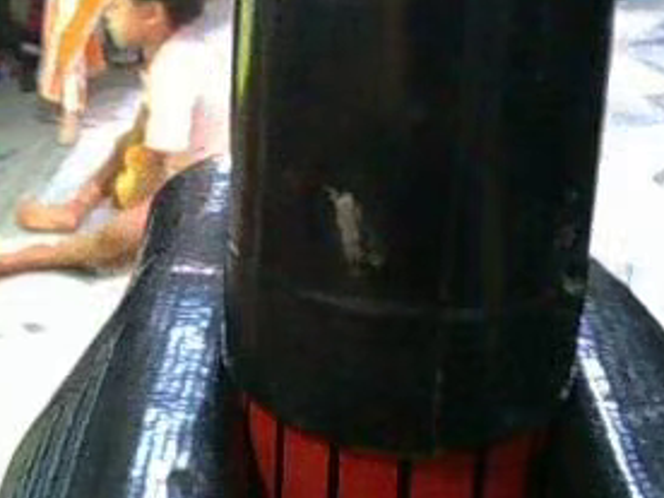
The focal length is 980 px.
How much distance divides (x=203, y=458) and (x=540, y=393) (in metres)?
0.021

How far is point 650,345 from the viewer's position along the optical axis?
67 millimetres

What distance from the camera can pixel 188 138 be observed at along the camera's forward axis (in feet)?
5.448

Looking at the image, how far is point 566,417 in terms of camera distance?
0.064 m

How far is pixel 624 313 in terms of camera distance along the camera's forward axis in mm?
70

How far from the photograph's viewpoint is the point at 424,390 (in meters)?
0.058

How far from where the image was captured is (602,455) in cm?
6.0

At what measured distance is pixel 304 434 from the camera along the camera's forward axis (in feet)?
0.200

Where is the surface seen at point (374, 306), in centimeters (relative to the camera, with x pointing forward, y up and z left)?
(5.6, -0.3, -0.2)

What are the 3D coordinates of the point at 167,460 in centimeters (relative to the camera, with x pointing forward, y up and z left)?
(5.7, -1.2, 1.0)

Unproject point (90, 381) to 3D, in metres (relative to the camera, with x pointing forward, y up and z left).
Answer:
(0.064, -0.009, 0.016)

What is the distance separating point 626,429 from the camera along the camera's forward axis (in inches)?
2.39

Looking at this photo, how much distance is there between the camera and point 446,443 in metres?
0.060
